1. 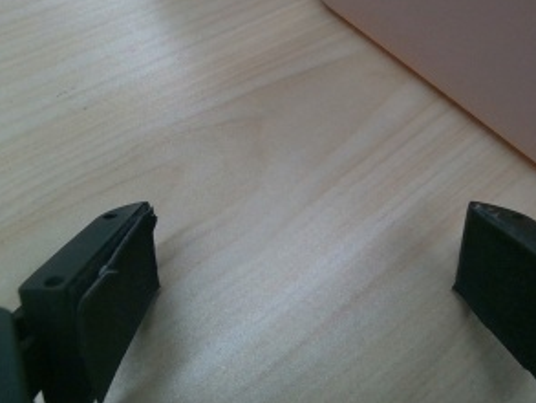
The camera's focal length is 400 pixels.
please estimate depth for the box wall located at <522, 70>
Approximately 10.7 centimetres

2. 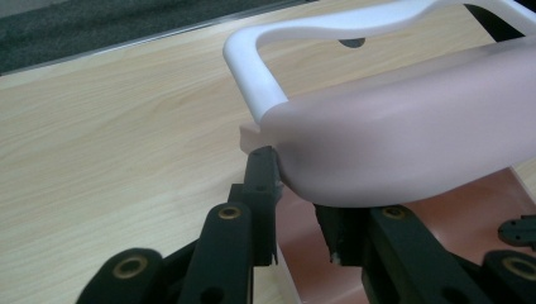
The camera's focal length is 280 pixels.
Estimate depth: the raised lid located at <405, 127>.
Approximately 6.6 centimetres

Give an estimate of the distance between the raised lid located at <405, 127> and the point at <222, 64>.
Approximately 36.1 centimetres

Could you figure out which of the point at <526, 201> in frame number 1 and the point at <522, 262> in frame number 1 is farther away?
The point at <526, 201> in frame number 1

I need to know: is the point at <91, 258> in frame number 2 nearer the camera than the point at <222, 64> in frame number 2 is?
Yes

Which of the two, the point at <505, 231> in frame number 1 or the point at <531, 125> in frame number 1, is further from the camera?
The point at <531, 125> in frame number 1

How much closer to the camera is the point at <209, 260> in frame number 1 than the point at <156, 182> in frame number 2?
21.3 centimetres

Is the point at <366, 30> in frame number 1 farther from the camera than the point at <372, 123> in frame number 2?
Yes

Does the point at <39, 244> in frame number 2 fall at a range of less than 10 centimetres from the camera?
No

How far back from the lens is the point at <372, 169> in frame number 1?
Approximately 12.3 centimetres

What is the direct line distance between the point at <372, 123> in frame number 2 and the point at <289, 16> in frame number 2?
Approximately 42.3 centimetres

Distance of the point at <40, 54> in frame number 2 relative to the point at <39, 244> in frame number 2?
Approximately 115.0 centimetres

